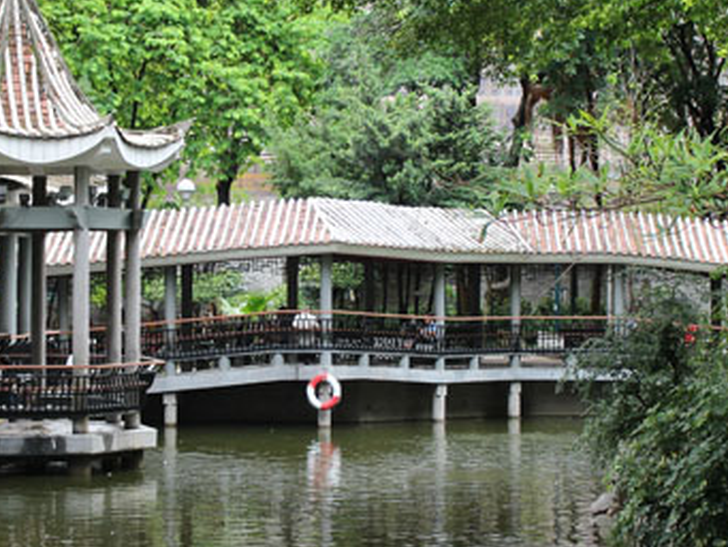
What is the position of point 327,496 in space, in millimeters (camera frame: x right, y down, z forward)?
(-462, 2833, 21859)

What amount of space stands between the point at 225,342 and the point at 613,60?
11.0 metres

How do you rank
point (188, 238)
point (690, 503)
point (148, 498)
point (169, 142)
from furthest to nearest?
point (188, 238) > point (169, 142) > point (148, 498) > point (690, 503)

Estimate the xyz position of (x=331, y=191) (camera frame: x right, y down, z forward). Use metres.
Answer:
(-0.73, -1.87, 38.98)

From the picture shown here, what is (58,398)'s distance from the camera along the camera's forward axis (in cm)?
2364

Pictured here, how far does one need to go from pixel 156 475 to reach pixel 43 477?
65.3 inches

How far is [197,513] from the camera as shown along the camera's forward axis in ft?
65.9

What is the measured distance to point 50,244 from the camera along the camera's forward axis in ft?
114

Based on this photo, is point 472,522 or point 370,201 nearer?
point 472,522

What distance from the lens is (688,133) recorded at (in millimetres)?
8314

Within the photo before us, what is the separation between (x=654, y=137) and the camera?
7954mm

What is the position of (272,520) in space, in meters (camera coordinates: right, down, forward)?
(-1.05, 2.82, 19.68)

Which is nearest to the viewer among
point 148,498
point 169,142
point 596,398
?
point 596,398

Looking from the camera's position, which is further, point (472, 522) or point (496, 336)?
point (496, 336)

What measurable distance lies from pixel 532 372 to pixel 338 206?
17.4ft

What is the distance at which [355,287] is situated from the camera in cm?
3860

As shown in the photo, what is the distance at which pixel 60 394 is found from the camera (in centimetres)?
2365

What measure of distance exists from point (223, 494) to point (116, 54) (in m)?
18.4

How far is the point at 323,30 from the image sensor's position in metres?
41.7

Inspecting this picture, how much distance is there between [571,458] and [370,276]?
9492mm

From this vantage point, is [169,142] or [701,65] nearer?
[169,142]

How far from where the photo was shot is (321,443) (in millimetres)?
29312

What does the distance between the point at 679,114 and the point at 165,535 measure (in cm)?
2243
